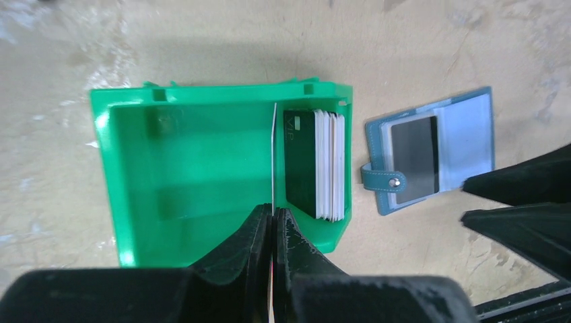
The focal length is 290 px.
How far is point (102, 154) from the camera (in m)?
0.161
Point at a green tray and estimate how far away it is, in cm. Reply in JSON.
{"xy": [185, 134], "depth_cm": 24.3}
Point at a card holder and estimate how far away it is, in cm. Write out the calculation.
Location: (429, 141)
Opposite edges: (418, 106), (443, 191)
Span in the image = √((443 - 418)² + (191 - 106)²) = 89 px
Actual span ≈ 9.9 cm
Distance = focal length · actual span / span in the image = 290 · 9.9 / 89 = 32.3 cm
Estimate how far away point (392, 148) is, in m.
0.288
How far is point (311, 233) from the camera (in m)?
0.226
